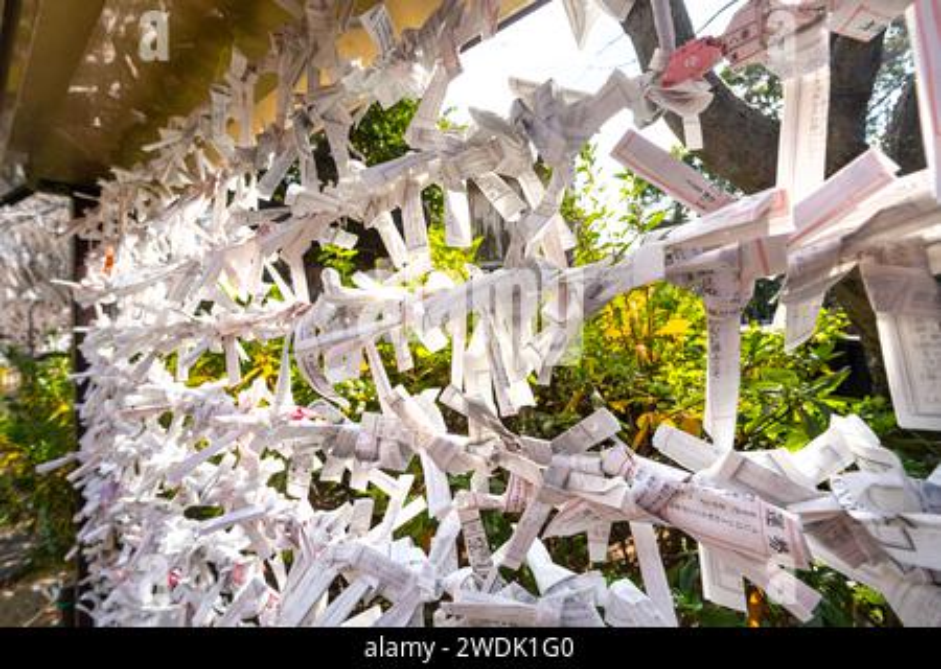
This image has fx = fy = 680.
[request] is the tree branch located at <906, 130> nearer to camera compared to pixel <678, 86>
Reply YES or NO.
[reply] NO
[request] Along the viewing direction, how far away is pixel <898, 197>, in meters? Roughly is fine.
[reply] Pixel <898, 197> sits about 0.57 m away.
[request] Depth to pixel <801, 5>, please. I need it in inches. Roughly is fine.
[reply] It's roughly 24 in from the lens.
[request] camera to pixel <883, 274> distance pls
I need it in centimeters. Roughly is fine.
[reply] 61 cm or so.
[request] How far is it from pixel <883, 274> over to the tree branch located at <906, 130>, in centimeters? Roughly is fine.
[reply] Around 69 cm, point to point.
